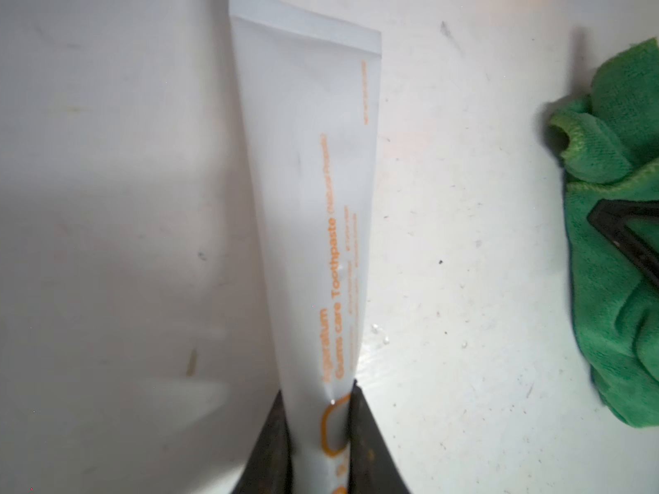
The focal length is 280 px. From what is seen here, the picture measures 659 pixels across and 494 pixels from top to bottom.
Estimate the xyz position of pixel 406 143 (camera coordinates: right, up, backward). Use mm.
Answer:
(32, 41, -118)

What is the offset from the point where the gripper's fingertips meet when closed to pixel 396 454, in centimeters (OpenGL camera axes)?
(3.4, -3.7, -3.0)

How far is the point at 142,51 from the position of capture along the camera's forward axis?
76 mm

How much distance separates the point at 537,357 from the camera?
171 millimetres

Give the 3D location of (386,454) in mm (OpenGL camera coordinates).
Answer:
(13, -46, -67)

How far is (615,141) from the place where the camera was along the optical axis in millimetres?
148

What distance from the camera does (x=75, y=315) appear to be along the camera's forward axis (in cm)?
7.3

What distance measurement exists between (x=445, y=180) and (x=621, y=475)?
0.944 feet

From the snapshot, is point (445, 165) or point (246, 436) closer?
point (246, 436)

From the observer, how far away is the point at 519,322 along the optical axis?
0.528 ft

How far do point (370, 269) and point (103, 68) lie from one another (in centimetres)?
10.4

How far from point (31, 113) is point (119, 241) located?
36 mm

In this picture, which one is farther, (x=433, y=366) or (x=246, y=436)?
(x=433, y=366)

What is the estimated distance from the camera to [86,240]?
0.239 feet

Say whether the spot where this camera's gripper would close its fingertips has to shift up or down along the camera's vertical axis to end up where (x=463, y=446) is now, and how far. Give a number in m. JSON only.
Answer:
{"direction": "down", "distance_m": 0.046}

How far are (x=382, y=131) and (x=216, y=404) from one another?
11.2 centimetres

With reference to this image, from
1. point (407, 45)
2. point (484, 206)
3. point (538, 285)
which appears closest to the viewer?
point (407, 45)

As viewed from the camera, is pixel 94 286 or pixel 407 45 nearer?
pixel 94 286

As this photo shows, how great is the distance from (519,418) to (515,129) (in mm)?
152

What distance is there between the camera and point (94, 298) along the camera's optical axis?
75 millimetres

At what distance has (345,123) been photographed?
10.0cm

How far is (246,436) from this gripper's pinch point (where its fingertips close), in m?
0.028

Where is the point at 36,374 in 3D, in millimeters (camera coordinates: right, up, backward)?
(-78, -32, -70)

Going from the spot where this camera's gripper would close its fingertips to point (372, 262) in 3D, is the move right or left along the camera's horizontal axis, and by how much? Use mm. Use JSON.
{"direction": "right", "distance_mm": 22}

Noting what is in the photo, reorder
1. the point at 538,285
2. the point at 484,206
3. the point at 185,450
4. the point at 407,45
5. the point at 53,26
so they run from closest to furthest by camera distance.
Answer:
1. the point at 53,26
2. the point at 185,450
3. the point at 407,45
4. the point at 484,206
5. the point at 538,285

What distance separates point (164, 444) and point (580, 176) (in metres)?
0.229

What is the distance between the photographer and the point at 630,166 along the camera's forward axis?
14.8 cm
